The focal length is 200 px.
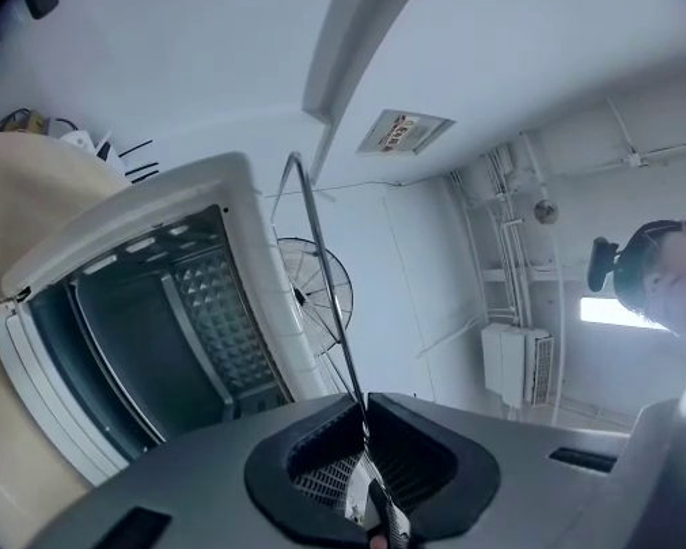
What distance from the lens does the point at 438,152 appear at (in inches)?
59.87

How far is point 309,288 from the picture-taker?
1.324m

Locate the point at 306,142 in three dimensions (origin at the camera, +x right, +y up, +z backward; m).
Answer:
(-0.237, 0.809, -1.144)

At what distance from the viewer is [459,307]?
213.7cm

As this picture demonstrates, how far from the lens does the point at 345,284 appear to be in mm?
1356

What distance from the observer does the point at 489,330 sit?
195.2cm

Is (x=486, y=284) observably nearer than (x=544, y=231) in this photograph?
No

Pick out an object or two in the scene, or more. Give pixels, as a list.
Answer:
- thin rod (319, 253)

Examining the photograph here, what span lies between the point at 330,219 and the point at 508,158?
179.6cm

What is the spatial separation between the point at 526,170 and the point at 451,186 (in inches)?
36.52

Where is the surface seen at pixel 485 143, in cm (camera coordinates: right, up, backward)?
(124.0, 121.2, -141.2)

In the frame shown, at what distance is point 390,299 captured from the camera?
191.9 cm

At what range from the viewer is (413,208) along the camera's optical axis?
2052 millimetres

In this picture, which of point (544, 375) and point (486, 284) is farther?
point (486, 284)

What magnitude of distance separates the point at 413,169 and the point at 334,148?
961mm

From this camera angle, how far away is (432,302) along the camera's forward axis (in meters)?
2.045

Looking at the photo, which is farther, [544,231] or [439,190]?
[439,190]

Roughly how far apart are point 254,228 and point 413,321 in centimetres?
206.9
